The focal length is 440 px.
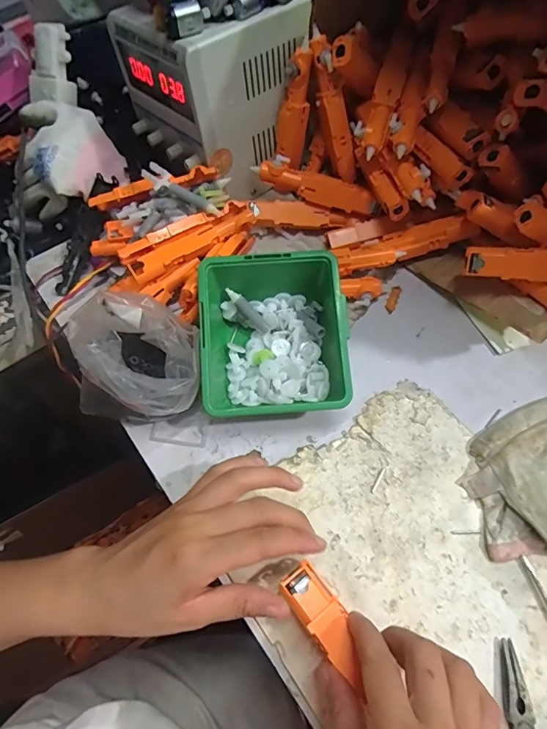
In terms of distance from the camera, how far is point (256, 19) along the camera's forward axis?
338mm

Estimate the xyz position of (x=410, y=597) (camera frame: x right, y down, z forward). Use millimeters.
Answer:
(92, 157, 296)

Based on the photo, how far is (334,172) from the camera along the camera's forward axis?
1.432ft

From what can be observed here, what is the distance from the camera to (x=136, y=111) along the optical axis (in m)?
0.429

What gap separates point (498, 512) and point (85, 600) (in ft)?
0.910

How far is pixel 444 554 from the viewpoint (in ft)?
1.006

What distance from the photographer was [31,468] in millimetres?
1010

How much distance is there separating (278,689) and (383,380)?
0.299 metres

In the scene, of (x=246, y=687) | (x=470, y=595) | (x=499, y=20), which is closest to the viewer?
(x=470, y=595)

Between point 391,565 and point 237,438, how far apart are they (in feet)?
0.470

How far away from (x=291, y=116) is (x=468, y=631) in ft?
1.382

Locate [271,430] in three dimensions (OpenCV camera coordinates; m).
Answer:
(-0.001, 0.053, 0.352)

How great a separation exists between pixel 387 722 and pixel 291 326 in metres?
0.259

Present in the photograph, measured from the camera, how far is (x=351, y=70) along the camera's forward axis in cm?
35.8

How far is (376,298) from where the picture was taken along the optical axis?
403mm

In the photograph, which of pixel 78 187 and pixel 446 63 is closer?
pixel 446 63

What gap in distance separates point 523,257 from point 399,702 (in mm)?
305

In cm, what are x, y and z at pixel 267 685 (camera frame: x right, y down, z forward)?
(-0.6, 29.5, 40.4)

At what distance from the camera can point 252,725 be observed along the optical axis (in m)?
0.378

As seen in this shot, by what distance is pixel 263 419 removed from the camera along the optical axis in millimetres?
357

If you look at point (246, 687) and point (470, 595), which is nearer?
point (470, 595)

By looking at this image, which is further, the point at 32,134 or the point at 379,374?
the point at 32,134

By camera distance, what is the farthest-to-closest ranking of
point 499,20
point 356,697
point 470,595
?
point 499,20 > point 470,595 > point 356,697
